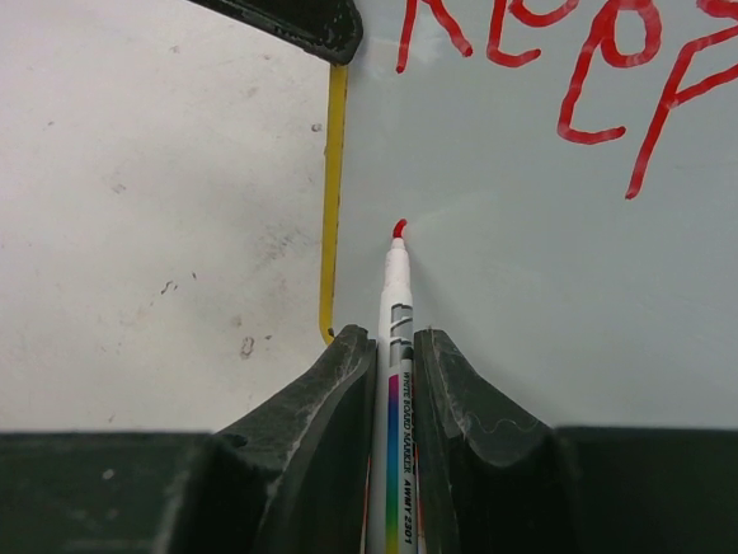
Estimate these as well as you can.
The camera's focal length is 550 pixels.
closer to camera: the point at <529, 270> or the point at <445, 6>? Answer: The point at <445, 6>
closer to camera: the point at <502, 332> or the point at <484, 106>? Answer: The point at <484, 106>
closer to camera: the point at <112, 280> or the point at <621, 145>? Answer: The point at <621, 145>
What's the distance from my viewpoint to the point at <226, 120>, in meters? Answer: 0.354 metres
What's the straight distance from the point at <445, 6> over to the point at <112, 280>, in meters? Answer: 0.241 metres
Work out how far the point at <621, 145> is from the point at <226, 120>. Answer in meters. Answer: 0.270 metres
